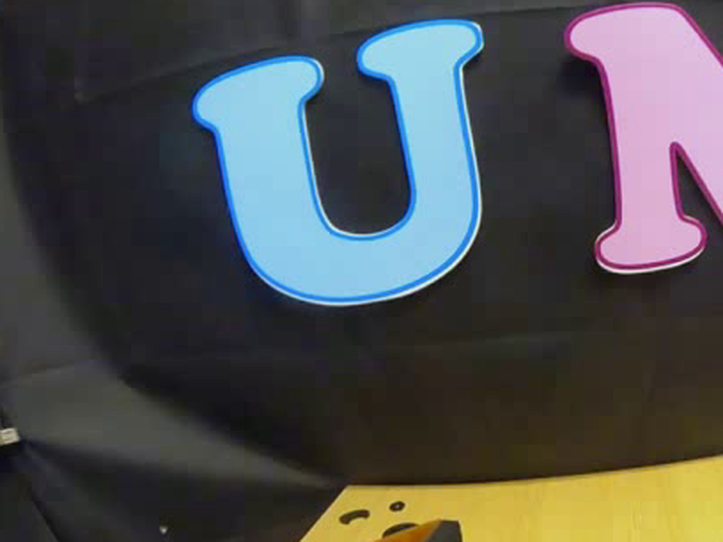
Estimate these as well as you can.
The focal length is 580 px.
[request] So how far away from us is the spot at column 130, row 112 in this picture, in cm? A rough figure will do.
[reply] 71 centimetres.
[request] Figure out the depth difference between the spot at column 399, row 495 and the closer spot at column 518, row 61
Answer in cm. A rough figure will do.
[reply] 24 centimetres.
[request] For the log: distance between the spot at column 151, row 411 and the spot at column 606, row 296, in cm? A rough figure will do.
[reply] 67 centimetres.
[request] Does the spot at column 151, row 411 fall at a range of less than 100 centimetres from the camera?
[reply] Yep.
